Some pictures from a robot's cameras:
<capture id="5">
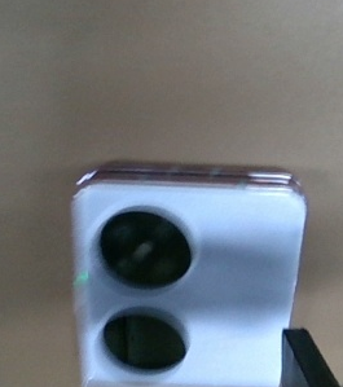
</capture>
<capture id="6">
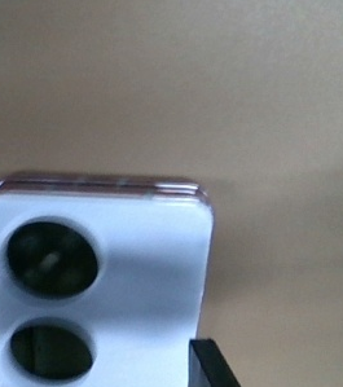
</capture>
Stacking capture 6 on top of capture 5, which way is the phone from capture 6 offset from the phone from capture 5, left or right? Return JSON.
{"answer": "left"}
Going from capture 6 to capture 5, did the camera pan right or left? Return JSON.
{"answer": "left"}
